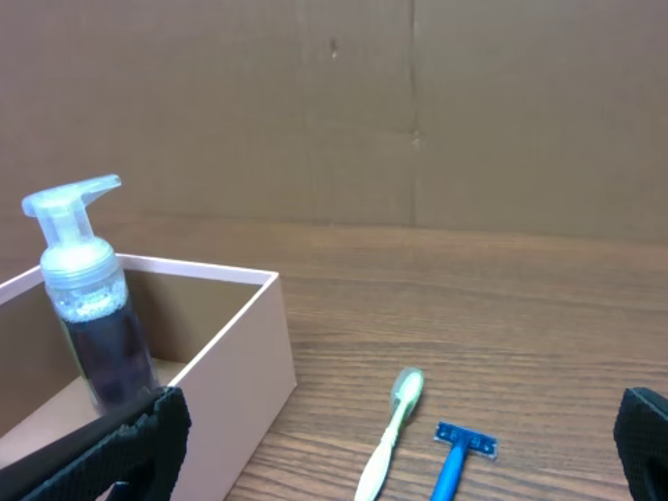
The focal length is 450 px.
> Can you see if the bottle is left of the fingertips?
Yes
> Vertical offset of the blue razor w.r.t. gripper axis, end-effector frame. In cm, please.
down 16.7
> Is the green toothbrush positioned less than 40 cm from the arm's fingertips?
Yes
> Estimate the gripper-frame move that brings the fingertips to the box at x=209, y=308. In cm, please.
left 14.5, down 11.5 and forward 22.4
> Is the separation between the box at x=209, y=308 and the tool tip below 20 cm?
No
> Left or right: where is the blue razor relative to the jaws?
right
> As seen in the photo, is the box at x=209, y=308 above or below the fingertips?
Above
